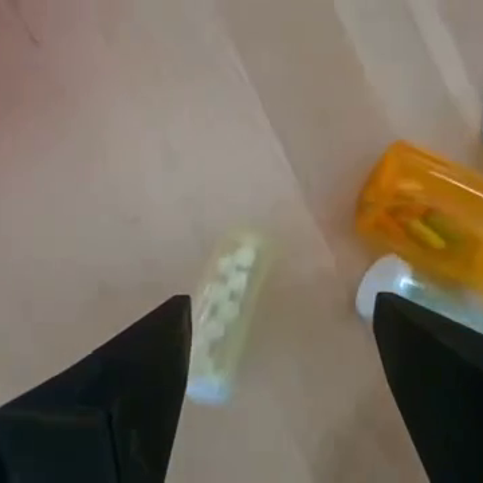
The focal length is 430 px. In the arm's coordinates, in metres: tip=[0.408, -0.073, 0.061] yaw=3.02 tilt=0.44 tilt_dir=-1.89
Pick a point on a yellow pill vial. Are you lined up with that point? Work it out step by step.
Yellow pill vial: pixel (219, 311)
Going straight down, the gripper lands at: (259, 298)
Gap right in the image ≈ -0.016 m
Gap up in the image ≈ -0.005 m
Image right, in the arm's axes = (cos(yaw), sin(yaw)) = (cos(3.02), sin(3.02)) = (-0.993, 0.121)
Image up, in the arm's axes = (-sin(yaw), cos(yaw)) = (-0.121, -0.993)
Move = gap right · image right + gap up · image up = -0.016 · (-0.993, 0.121) + (-0.005) · (-0.121, -0.993) = (0.016, 0.003) m
Target = tip + move = (0.408, -0.073) + (0.016, 0.003) = (0.424, -0.070) m
Length of the move = √(0.016² + 0.003²) = 0.016 m
Lined up (within 0.02 m)? 0.016 < 0.02, so yes
